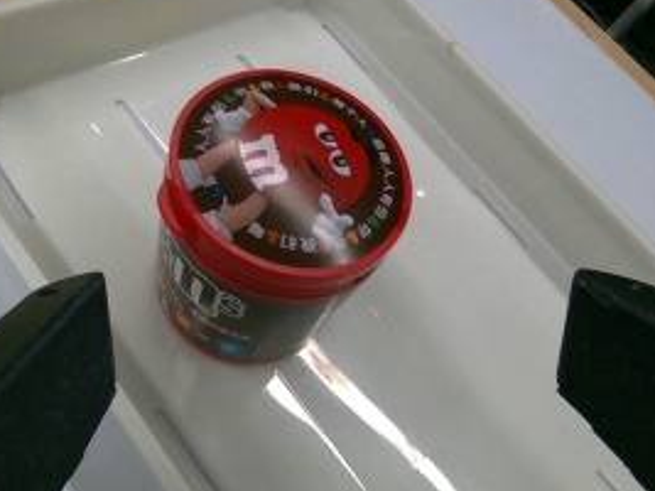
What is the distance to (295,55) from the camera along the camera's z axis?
26.7cm

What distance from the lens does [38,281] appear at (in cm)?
13.9

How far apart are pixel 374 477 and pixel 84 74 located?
0.196m

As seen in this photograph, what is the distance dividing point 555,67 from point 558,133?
56 millimetres

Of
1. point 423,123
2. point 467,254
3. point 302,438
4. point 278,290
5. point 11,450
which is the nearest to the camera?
point 11,450

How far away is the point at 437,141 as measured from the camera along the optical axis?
0.888 ft

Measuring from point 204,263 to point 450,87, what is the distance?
17.6cm

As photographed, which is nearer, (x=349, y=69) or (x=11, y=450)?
(x=11, y=450)

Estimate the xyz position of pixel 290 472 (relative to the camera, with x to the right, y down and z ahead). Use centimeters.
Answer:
(-1.2, 7.6, 17.5)

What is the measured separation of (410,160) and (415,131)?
0.78 inches

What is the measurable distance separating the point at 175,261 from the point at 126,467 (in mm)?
70

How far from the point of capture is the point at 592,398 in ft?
0.294

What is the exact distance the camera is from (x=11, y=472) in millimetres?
59

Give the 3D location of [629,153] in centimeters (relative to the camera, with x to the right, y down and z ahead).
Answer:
(17.6, -5.4, 32.5)

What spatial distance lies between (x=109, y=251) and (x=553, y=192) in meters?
0.191

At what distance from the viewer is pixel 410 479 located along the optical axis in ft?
0.617

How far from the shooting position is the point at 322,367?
0.643 ft

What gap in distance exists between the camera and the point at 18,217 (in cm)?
18.2

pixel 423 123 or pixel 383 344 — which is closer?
pixel 383 344

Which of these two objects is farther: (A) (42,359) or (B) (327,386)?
(B) (327,386)

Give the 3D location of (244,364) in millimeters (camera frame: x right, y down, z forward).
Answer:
(-30, 42, 186)

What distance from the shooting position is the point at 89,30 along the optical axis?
0.207 meters

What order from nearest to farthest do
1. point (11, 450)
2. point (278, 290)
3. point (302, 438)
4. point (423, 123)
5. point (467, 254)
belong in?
point (11, 450)
point (278, 290)
point (302, 438)
point (467, 254)
point (423, 123)
